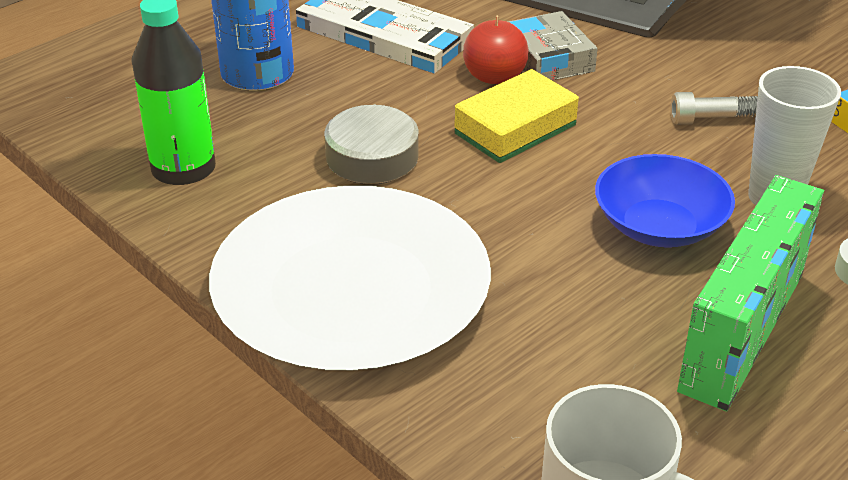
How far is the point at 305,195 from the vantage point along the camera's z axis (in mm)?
1043

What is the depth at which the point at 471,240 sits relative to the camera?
0.997m

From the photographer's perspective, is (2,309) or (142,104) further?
(2,309)

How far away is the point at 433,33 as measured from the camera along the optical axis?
1256mm

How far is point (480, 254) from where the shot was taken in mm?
983

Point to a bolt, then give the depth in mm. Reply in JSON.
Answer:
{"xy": [709, 107], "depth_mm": 1150}

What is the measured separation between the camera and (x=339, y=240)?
1.024 metres

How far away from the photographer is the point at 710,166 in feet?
3.650

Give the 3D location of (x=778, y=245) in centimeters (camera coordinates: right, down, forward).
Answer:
(25.8, 0.4, 88.6)

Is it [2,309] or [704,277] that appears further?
[2,309]

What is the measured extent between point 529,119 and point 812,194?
0.920ft

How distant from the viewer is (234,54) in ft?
3.883

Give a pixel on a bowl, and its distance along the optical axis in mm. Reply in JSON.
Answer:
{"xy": [664, 199], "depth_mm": 1067}

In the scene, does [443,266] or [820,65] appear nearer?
[443,266]

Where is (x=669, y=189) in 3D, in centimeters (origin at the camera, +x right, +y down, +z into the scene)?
(21.5, -4.4, 106.9)

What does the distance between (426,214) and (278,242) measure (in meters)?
0.126

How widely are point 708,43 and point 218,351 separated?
94.5cm

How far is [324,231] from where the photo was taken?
102.9 cm

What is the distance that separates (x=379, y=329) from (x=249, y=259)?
0.131 m
